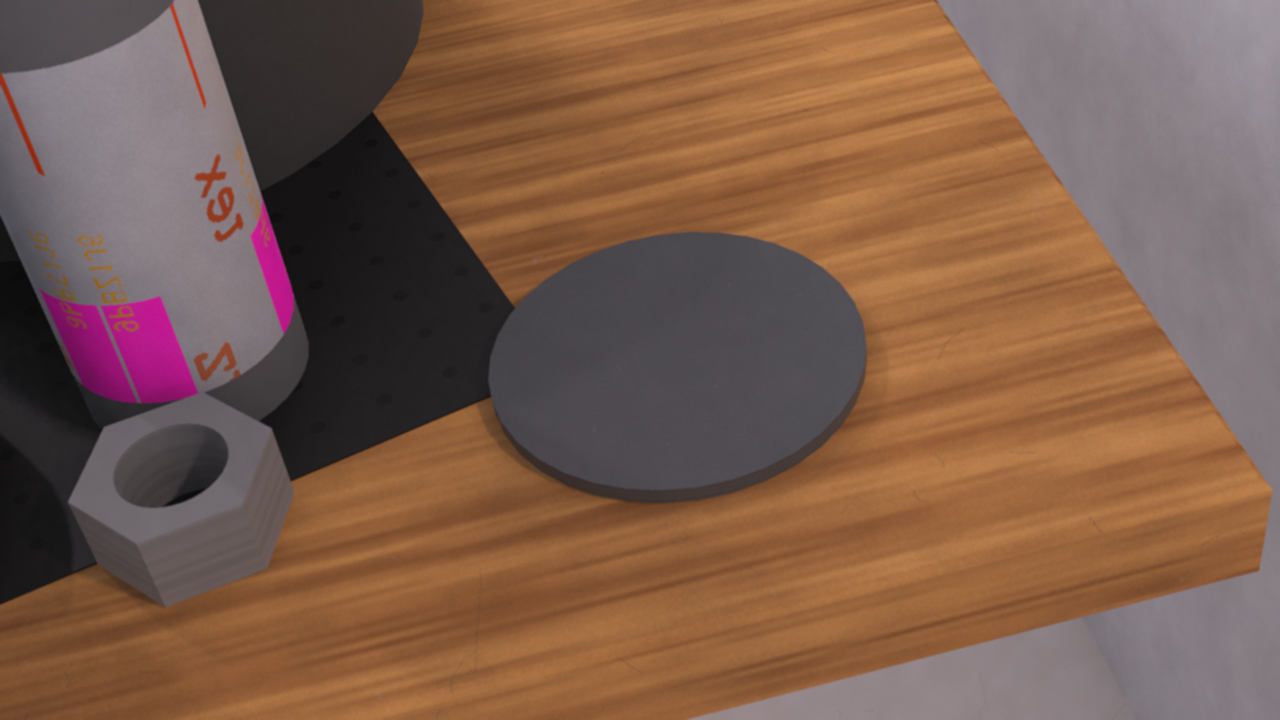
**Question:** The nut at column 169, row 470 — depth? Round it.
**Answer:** around 40 cm

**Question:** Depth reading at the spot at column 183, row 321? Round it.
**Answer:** around 40 cm

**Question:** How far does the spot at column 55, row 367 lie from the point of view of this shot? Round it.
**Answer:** around 45 cm

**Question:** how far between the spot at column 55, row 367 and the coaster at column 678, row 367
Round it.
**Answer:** around 16 cm

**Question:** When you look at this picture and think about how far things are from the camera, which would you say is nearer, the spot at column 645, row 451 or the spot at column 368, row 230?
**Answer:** the spot at column 645, row 451

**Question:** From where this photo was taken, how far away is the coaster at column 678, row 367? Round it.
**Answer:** around 41 cm

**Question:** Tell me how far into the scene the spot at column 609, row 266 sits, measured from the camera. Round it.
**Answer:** around 44 cm

